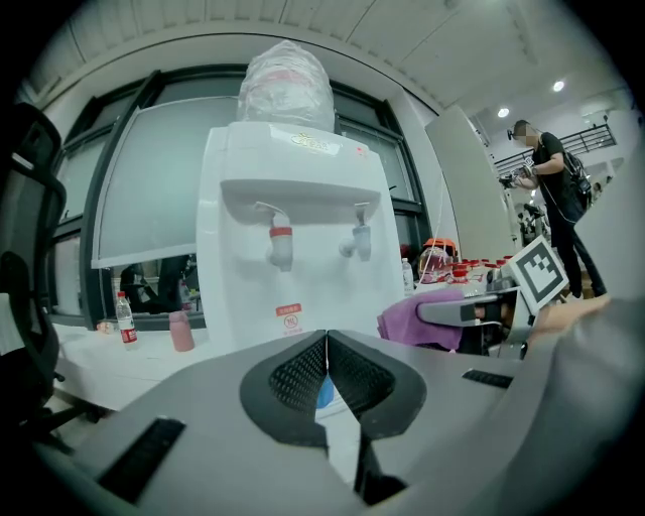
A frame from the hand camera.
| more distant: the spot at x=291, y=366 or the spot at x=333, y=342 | the spot at x=333, y=342 |
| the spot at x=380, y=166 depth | 253 mm |
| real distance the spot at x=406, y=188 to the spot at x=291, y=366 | 1644 mm |
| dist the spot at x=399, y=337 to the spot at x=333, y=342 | 141 mm |
